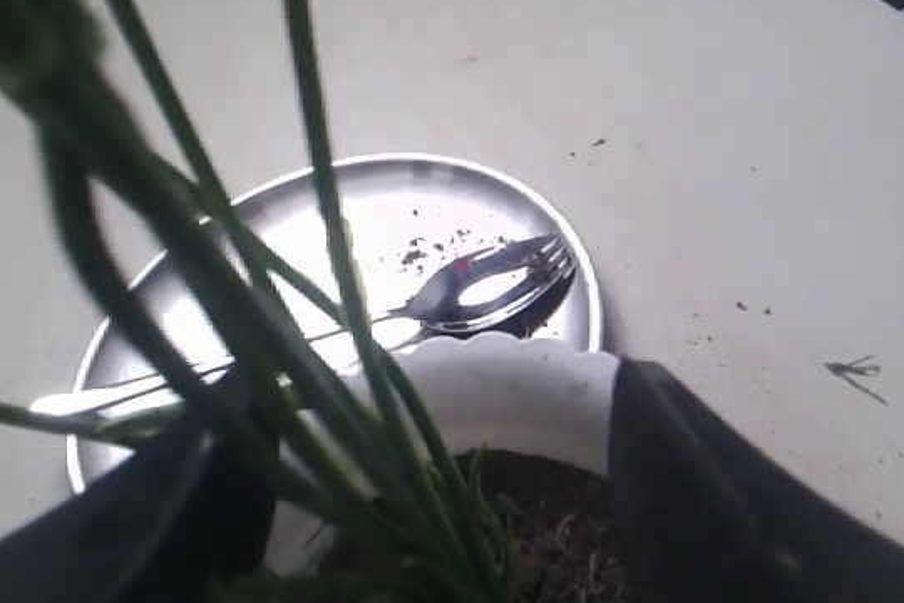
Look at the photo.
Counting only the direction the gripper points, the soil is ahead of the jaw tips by 5.6 cm.
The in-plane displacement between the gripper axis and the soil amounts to 2.5 cm right and 6.4 cm down.
